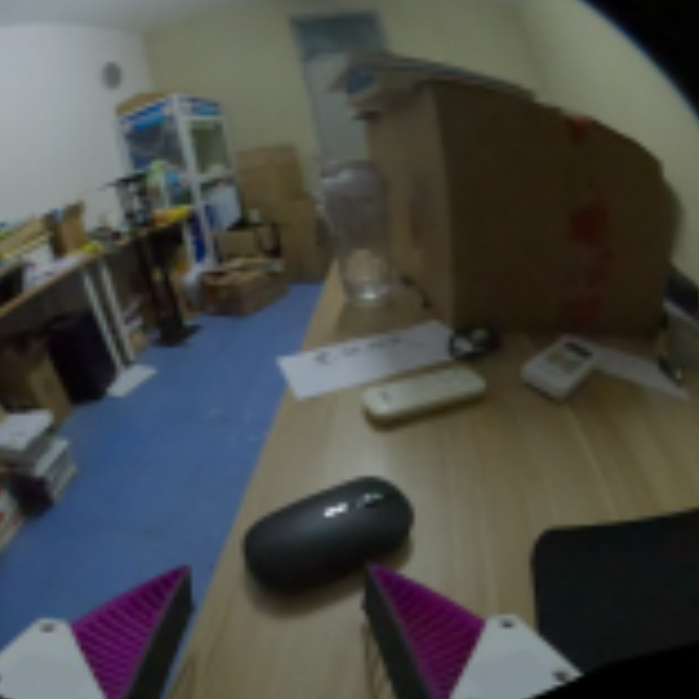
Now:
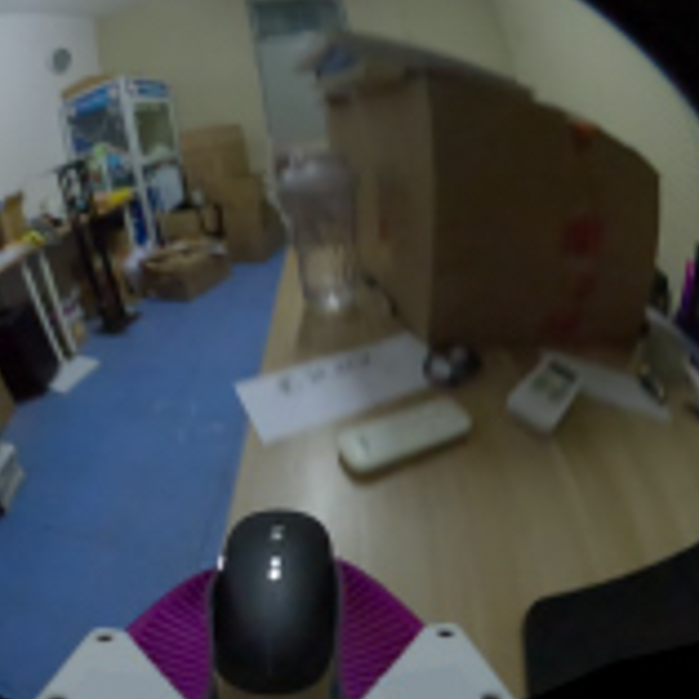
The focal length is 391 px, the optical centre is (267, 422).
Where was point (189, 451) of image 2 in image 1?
[239, 455]
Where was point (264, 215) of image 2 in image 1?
[319, 234]
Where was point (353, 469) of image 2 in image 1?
[375, 417]
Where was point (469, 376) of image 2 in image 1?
[489, 352]
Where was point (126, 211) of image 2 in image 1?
[185, 228]
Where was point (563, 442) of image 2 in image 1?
[577, 408]
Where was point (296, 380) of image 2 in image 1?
[332, 354]
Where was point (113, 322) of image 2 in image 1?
[171, 334]
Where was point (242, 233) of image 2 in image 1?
[299, 253]
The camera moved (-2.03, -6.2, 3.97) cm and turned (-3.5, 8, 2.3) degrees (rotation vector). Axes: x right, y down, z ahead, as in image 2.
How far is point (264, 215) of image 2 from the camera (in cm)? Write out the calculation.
Match in image 1: (319, 234)
Lens distortion: too large to triangulate
Depth ≈ 274.8 cm
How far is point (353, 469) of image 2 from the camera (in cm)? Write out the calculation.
Match in image 1: (375, 417)
Lens distortion: small
With the camera's turn undone = (375, 417) rotated by (3.5, -8, -2.3) degrees = (318, 390)
Shift in y = 390 - 469 = -79 px
Pixels from centre = 390 - 422 = -32 px
Depth = (focal length · move down - pixels from centre · move ahead) / shift = (391 · (-6.2) - (-32) · 3.97) / (-79) = (-2424.2 - (-127.04)) / (-79) = -2297.16 / (-79) = 29.1 cm
